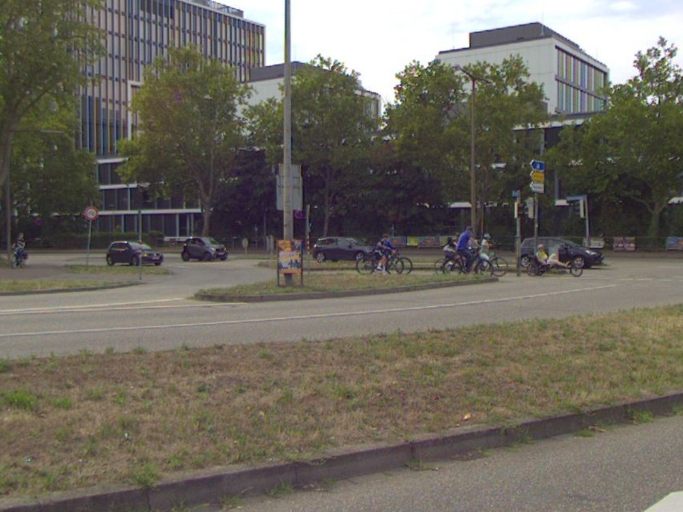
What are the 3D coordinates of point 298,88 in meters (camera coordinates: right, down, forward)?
(-3.31, -12.22, 59.56)

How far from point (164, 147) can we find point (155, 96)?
15.0ft

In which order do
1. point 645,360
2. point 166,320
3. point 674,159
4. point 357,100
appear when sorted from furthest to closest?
point 357,100, point 674,159, point 166,320, point 645,360

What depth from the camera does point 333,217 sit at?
63792mm

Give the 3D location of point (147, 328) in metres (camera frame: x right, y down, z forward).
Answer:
(-2.92, 1.03, 11.60)

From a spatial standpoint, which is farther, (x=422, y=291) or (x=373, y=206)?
(x=373, y=206)

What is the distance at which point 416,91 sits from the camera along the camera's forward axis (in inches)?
2209

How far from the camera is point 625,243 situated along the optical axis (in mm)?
50440

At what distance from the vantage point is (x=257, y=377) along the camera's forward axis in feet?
23.5

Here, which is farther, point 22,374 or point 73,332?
point 73,332

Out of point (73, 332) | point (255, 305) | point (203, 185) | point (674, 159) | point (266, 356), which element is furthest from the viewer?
point (203, 185)

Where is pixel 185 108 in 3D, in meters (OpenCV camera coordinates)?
(-13.82, -12.49, 68.53)

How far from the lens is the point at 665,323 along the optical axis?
12.5 m

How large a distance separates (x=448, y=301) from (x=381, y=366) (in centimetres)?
966

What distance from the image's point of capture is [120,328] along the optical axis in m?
11.6

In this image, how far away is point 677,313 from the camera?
13453 millimetres

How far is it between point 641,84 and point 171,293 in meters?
38.4

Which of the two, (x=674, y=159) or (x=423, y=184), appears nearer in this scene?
(x=674, y=159)

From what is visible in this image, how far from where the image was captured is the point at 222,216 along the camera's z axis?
66.3 meters

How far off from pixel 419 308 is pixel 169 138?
2245 inches

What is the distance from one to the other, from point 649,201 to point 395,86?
62.6 feet

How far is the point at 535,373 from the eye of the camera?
26.4ft

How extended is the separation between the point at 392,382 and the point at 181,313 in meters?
7.94
